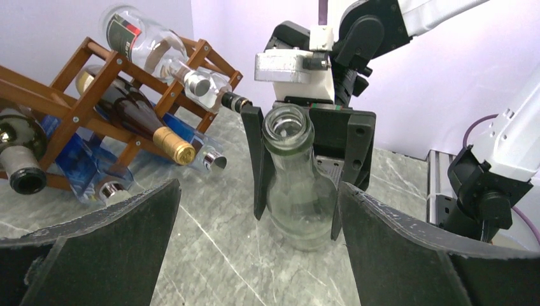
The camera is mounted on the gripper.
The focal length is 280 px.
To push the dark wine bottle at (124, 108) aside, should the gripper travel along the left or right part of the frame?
left

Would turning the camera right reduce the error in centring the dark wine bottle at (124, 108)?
no

